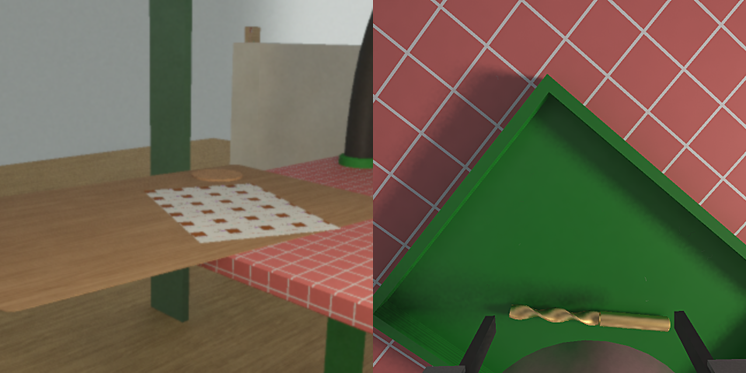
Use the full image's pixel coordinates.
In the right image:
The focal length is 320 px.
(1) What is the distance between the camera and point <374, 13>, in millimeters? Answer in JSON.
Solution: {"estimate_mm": 162}
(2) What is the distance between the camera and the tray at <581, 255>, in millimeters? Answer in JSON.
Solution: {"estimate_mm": 179}
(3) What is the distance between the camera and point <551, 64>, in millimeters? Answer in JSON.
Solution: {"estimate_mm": 164}
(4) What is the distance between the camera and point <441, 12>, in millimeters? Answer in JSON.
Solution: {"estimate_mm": 161}
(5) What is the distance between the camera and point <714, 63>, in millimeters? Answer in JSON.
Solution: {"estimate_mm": 162}
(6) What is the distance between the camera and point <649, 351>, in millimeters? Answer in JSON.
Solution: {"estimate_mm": 188}
